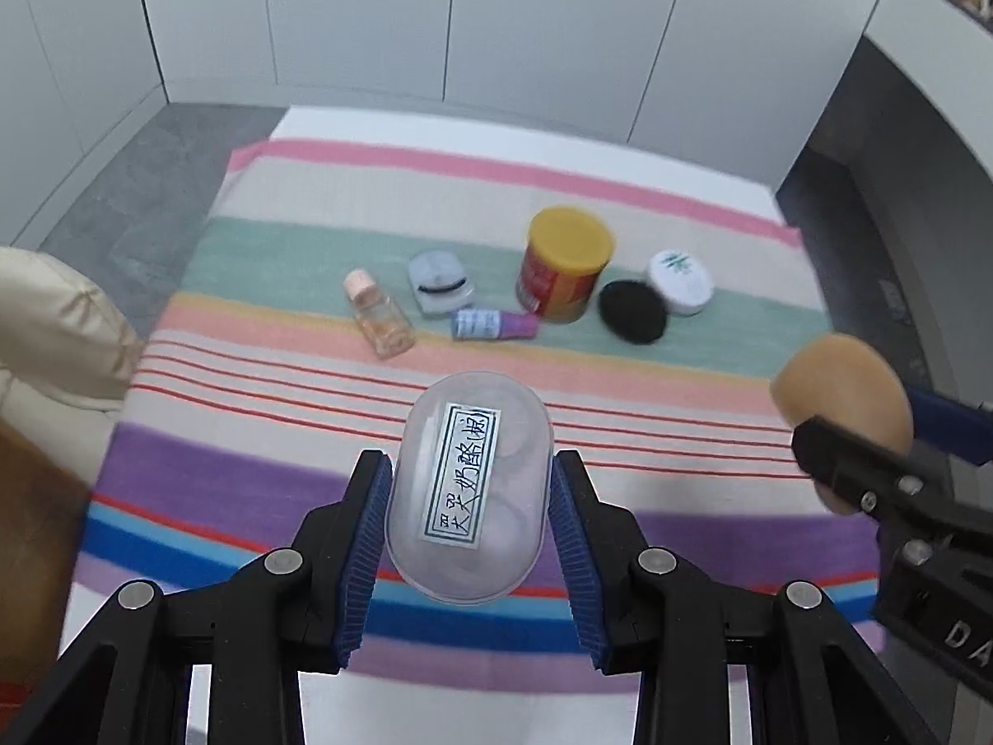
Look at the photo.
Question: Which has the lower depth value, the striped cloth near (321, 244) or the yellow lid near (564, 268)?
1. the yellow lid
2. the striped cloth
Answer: 1

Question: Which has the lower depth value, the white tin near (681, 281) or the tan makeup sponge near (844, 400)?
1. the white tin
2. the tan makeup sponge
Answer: 2

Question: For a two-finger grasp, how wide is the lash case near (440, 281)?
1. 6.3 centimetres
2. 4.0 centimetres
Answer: 2

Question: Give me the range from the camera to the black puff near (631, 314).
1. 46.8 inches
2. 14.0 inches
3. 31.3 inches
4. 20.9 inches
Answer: 2

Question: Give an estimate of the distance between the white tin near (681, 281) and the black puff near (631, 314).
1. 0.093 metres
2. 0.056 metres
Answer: 2

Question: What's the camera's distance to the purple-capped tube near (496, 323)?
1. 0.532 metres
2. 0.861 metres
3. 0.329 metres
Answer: 3

